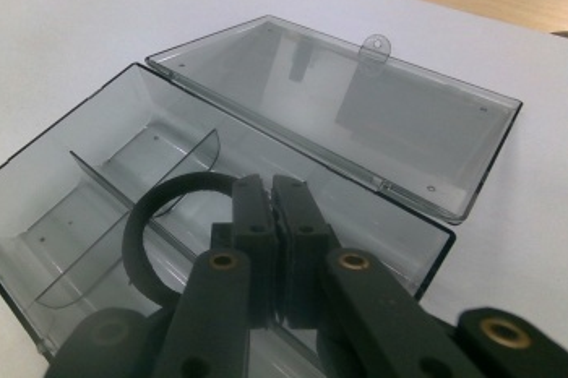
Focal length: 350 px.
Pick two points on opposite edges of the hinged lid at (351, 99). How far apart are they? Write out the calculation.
Actual size ≈ 20.3 cm
Edges: (216, 34), (489, 166)
Apparent size = sqrt((489 - 216)^2 + (166 - 34)^2) = 303 px
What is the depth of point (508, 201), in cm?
17.2
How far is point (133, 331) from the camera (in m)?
0.055
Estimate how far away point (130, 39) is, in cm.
29.0
